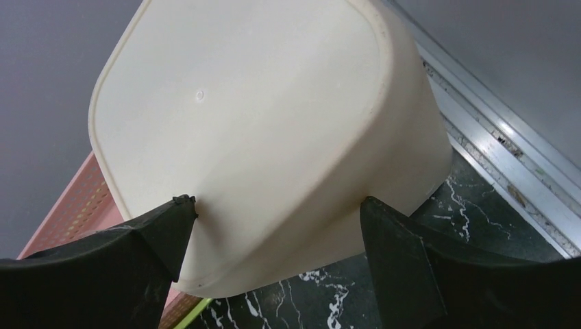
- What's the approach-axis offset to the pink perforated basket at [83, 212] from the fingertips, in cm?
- About 15.8 centimetres.
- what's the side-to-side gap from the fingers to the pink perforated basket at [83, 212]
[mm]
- 307 millimetres to the left.
